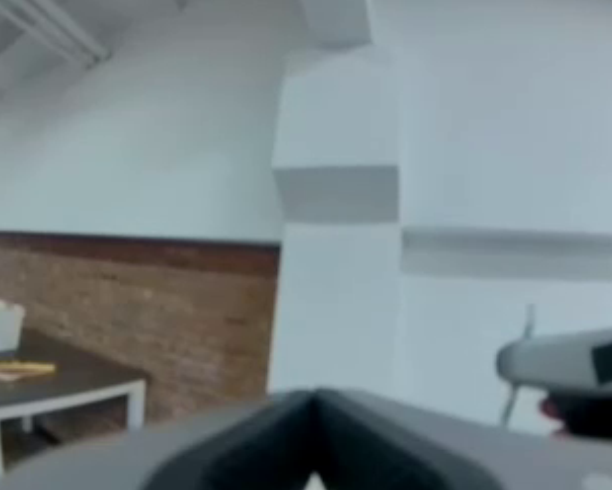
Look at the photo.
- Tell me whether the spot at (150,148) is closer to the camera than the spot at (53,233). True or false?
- True
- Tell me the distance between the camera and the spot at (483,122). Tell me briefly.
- Around 1.01 m.
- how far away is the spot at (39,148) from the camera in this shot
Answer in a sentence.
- The spot at (39,148) sits about 1.83 m away.
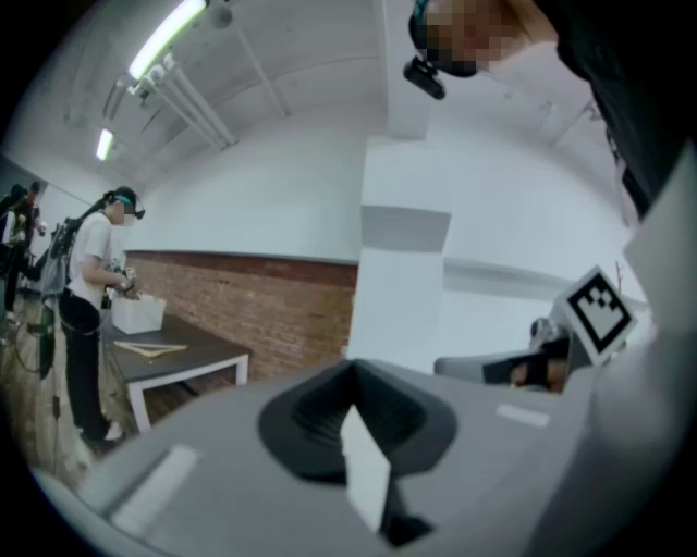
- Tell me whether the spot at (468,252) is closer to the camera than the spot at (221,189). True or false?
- True
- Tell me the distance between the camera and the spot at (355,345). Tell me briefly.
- Around 0.73 m.
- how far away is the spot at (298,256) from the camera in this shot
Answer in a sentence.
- The spot at (298,256) sits about 0.94 m away.
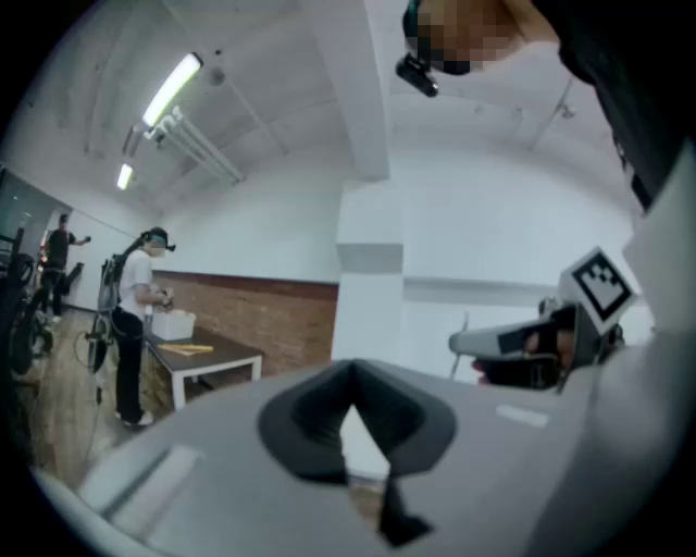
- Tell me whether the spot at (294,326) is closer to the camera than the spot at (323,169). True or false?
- True
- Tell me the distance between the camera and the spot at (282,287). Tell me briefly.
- Around 1.41 m.
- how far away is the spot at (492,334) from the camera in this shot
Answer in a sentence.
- The spot at (492,334) sits about 0.11 m away.
